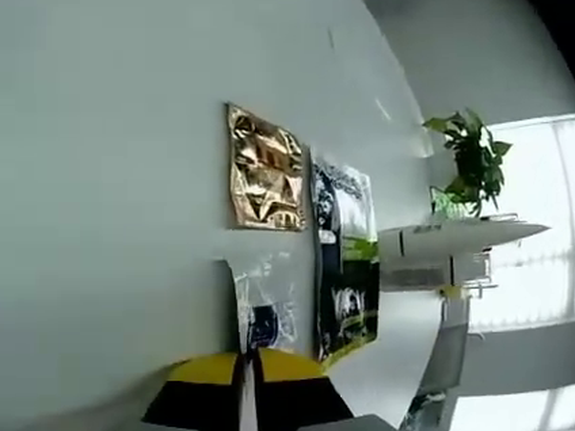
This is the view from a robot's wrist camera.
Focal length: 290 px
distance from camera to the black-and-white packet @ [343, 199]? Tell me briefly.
From the lens, the black-and-white packet @ [343, 199] is about 21.2 cm away.
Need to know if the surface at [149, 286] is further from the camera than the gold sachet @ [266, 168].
No
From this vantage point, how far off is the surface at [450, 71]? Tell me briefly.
The surface at [450, 71] is at a depth of 206.5 cm.
